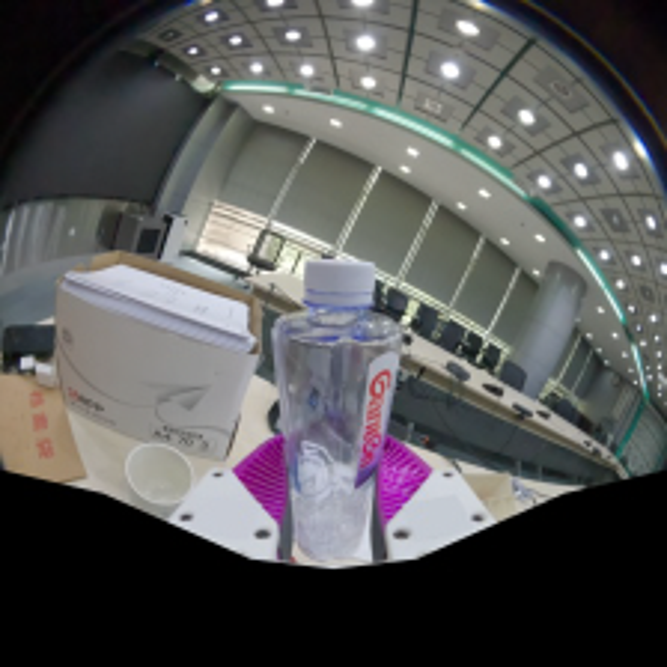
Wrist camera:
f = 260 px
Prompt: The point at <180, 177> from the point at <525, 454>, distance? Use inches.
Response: 251.8 inches

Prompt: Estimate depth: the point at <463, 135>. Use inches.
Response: 78.8 inches

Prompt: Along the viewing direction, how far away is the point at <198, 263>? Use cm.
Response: 398.5 centimetres

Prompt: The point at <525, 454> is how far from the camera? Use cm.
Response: 233.4 centimetres

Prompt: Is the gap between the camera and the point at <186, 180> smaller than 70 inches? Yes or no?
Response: no

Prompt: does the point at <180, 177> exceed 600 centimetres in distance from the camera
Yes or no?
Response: no

